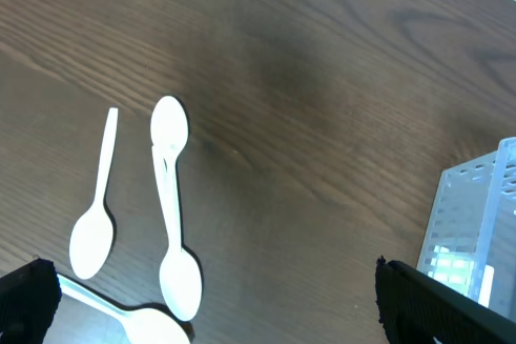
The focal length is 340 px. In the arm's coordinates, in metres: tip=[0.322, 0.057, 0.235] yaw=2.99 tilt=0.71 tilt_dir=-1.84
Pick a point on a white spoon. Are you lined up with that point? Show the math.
White spoon: at (180, 268)
Where the gripper would land if lowered straight down: (186, 255)
Error right in the image ≈ -0.005 m
Error up in the image ≈ -0.013 m
Image right, in the arm's axes = (cos(yaw), sin(yaw)) = (cos(2.99), sin(2.99)) = (-0.989, 0.151)
Image up, in the arm's axes = (-sin(yaw), cos(yaw)) = (-0.151, -0.989)
Move = error right × image right + error up × image up = -0.005 × (-0.989, 0.151) + (-0.013) × (-0.151, -0.989) = (0.007, 0.012) m
Goal = tip + move = (0.322, 0.057) + (0.007, 0.012) = (0.329, 0.069) m
Length of the move = √(0.007² + 0.012²) = 0.014 m
Lined up (within 0.02 m)? 0.014 < 0.02, so yes
